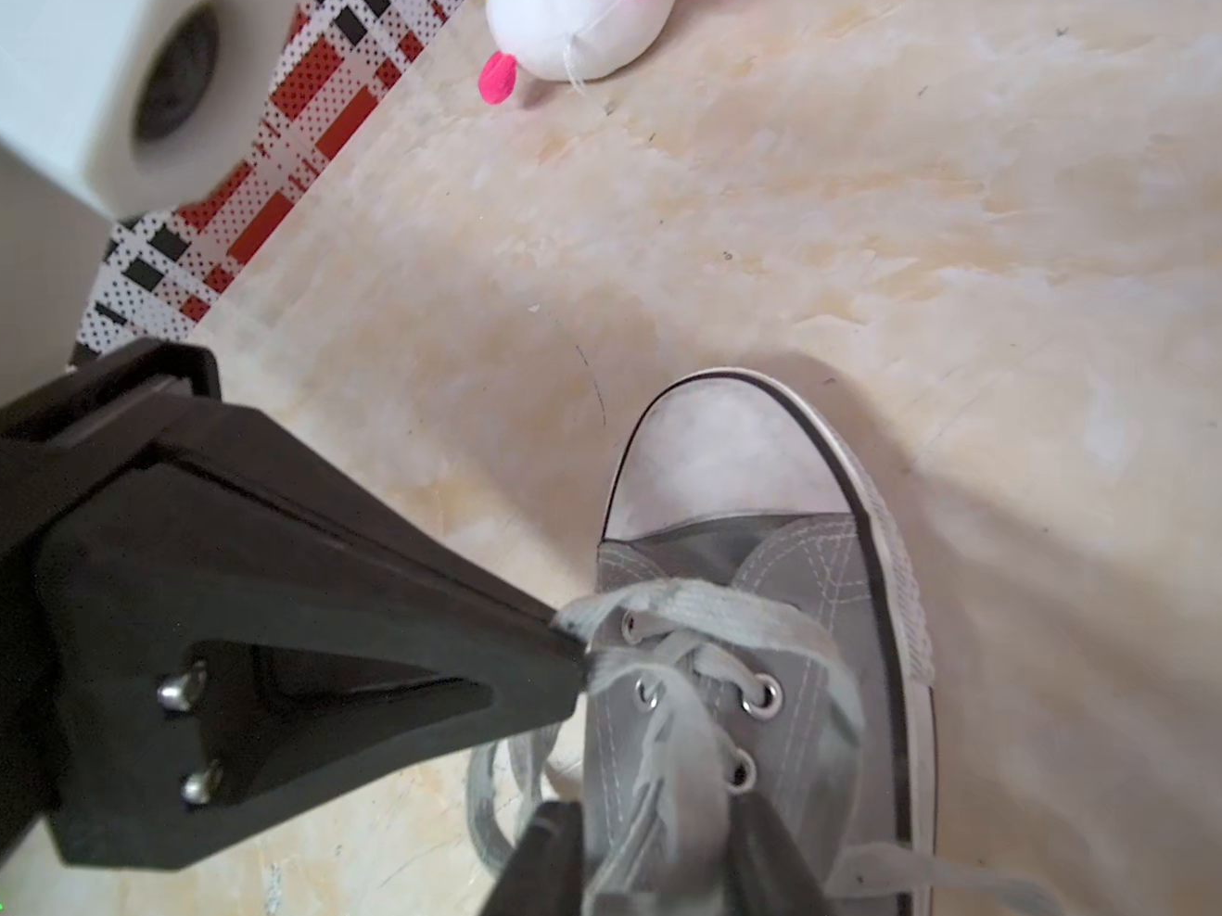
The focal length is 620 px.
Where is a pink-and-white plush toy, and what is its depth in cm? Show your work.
Pixel: (579, 11)
Endpoints: (489, 24), (665, 24)
Size in pixels = 665 - 489 = 176 px
Actual size ≈ 9.4 cm
Depth = focal length * actual size / size in pixels = 620 * 9.4 / 176 = 33.1 cm
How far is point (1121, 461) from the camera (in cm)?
16.4
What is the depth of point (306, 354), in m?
0.388
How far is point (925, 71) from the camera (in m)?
0.250
